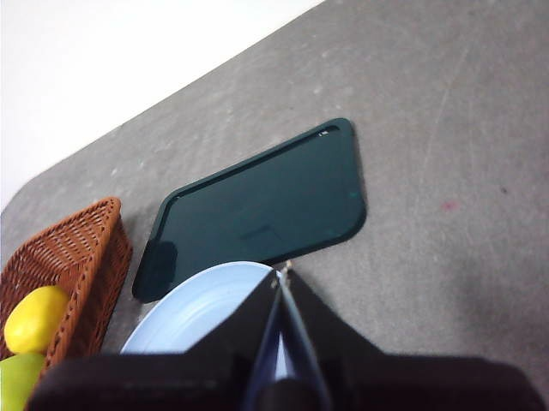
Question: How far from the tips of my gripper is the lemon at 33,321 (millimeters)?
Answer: 359 millimetres.

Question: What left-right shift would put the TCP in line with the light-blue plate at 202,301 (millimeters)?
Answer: Left: 72 millimetres.

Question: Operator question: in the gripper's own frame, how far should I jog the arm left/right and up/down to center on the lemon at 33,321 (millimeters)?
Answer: Left: 241 millimetres, down: 170 millimetres.

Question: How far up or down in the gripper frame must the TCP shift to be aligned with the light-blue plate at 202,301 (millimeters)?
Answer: Down: 138 millimetres.

